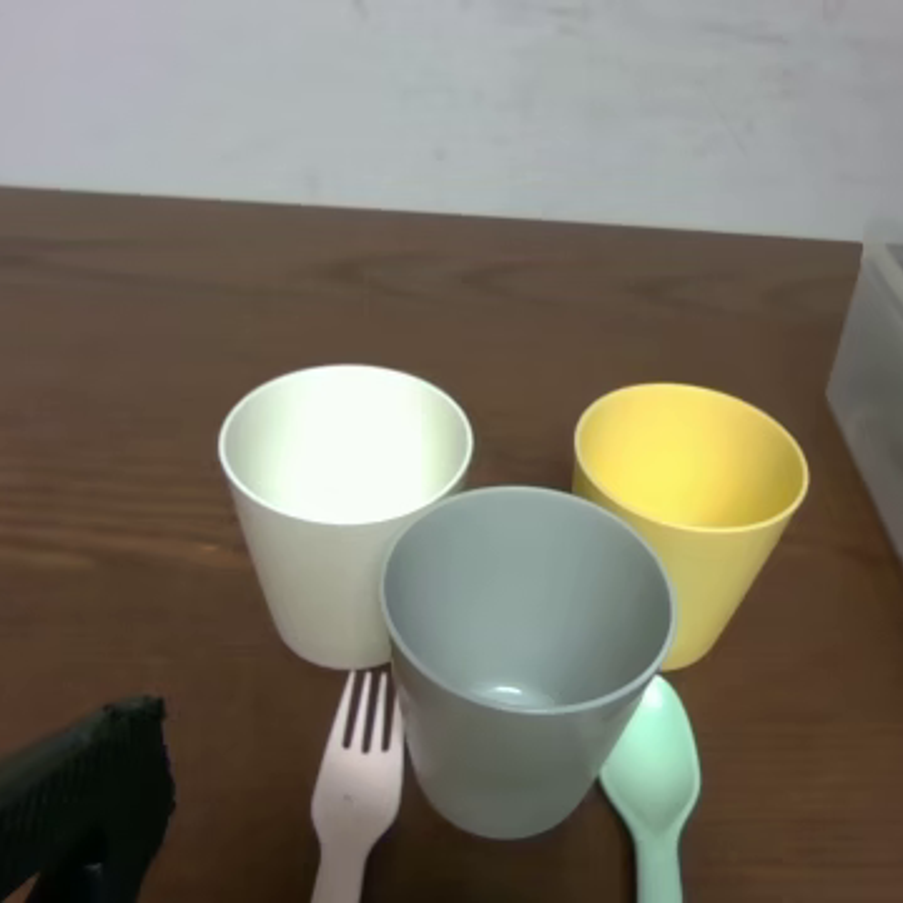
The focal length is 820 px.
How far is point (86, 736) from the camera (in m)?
0.083
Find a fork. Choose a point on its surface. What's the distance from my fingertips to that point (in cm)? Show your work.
Where the fingertips would meet: pixel (541, 742), depth: about 9.5 cm
Fork: pixel (359, 768), depth: about 25.2 cm
Forward = object depth - fingertip depth = 25.2 - 9.5 = 15.7 cm
Right of the fingertips: about -5.8 cm
Down from the fingertips: about 6.4 cm
Distance = sqrt(forward^2 + right^2 + down^2) = sqrt(15.7^2 + (-5.8)^2 + 6.4^2) = 17.9 cm
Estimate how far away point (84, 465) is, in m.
0.347
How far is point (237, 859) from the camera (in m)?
0.228
